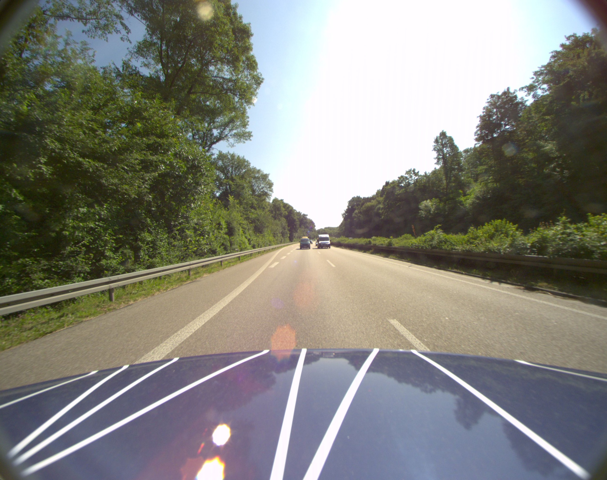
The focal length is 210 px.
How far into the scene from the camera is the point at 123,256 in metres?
8.02

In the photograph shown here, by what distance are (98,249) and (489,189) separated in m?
40.5

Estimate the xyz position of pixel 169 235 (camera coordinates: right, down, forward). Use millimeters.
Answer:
(-7419, -373, 11712)

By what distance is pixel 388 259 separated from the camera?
1572 cm

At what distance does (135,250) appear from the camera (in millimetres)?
8584

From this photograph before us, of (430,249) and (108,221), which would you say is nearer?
(108,221)

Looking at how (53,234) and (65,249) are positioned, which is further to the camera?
(65,249)

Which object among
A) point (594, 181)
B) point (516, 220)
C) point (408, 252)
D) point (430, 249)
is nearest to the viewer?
point (430, 249)

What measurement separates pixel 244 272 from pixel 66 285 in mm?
6529

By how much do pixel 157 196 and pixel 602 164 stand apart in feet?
116

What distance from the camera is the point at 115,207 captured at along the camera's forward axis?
8.76 m

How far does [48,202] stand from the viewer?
6474mm

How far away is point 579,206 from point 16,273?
33.7m

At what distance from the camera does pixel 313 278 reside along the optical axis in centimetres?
919

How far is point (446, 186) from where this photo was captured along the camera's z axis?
1857 inches

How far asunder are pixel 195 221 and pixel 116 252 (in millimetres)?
5040

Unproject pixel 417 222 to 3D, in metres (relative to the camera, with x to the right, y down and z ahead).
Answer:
(24.98, -4.50, 47.19)

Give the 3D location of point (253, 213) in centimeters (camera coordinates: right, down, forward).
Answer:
(-925, -524, 3857)

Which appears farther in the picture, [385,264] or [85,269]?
[385,264]

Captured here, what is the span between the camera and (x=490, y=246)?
8.54m

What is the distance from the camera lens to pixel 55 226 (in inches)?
239

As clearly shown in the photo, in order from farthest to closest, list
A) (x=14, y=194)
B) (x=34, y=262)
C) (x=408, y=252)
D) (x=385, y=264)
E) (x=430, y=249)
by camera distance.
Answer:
(x=408, y=252), (x=385, y=264), (x=430, y=249), (x=34, y=262), (x=14, y=194)

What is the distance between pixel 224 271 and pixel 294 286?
6.42 metres
